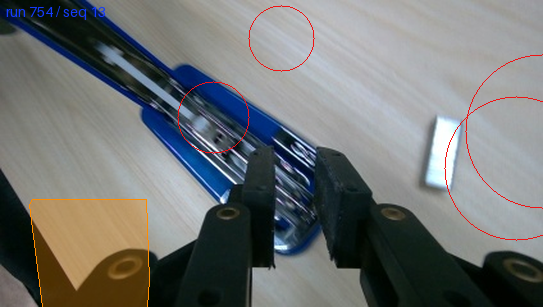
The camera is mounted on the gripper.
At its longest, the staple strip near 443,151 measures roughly 1.5 inches.
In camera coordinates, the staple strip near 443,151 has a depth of 5.5 inches.
